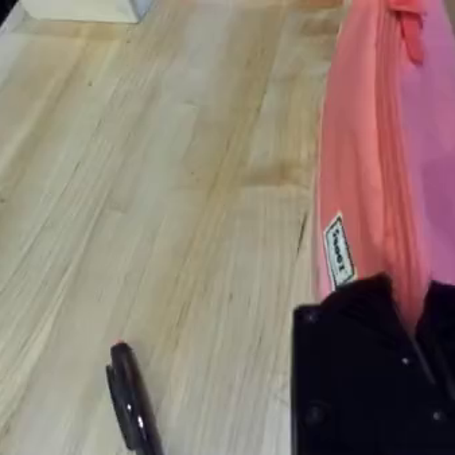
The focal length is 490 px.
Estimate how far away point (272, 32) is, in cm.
39.6
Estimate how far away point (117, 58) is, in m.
0.406
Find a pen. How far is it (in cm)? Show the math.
Location: (133, 412)
Edge pixels: (118, 420), (151, 411)
Apparent span = √((151 − 118)² + (420 − 411)²) = 34 px
Actual span ≈ 1.7 cm
Distance from the camera = focal length × actual span ÷ apparent span = 490 × 1.7 ÷ 34 = 24.5 cm
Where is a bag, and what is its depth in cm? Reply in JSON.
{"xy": [397, 175], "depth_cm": 20.2}
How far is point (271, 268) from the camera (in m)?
0.287
